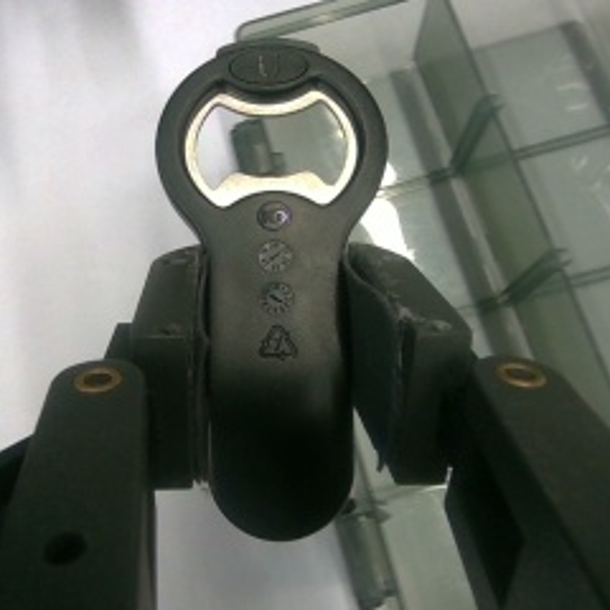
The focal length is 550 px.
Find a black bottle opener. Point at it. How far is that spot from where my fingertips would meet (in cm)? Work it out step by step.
Where the fingertips would meet: at (279, 337), depth ≈ 11.2 cm
Black bottle opener: at (270, 222), depth ≈ 9.2 cm
Forward = object depth - fingertip depth = 9.2 - 11.2 = -2.0 cm
Right of the fingertips ≈ -0.3 cm
Down from the fingertips ≈ -2.0 cm
Total distance = √(forward² + right² + down²) = √((-2.0)² + (-0.3)² + (-2.0)²) = 2.8 cm
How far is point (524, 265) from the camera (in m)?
0.167
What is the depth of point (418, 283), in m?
0.086
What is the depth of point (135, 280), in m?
0.199
